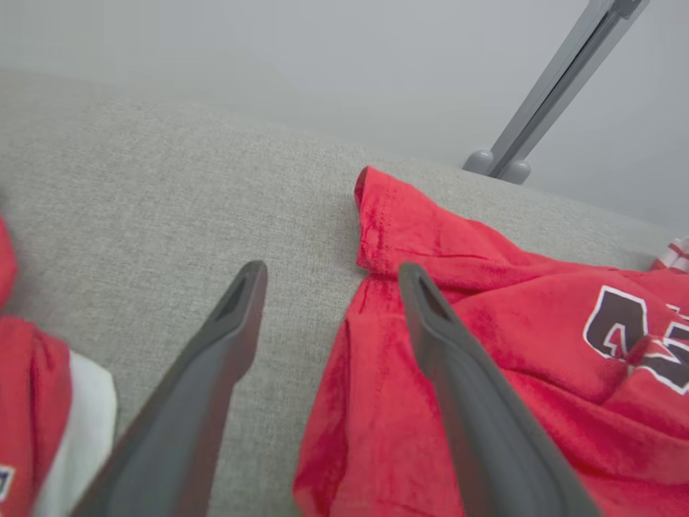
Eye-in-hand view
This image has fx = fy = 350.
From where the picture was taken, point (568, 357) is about 6.0 in away.
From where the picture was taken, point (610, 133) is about 20.8 in away.
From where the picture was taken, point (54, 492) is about 3.8 in away.
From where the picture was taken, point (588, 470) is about 5.2 in away.
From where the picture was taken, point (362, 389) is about 4.8 in away.
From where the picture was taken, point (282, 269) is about 7.1 in away.
